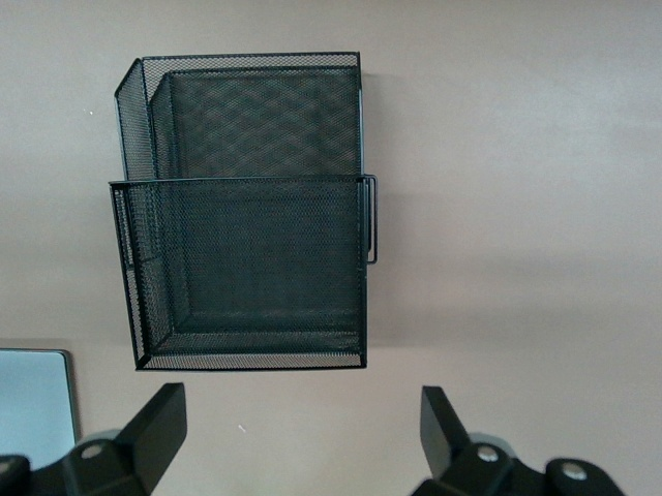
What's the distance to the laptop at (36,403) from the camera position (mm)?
595
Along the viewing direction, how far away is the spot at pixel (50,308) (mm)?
572
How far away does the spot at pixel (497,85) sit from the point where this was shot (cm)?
50.1
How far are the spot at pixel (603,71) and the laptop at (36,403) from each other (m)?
0.910
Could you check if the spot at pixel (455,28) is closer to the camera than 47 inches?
Yes
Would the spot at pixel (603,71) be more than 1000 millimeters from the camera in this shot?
No
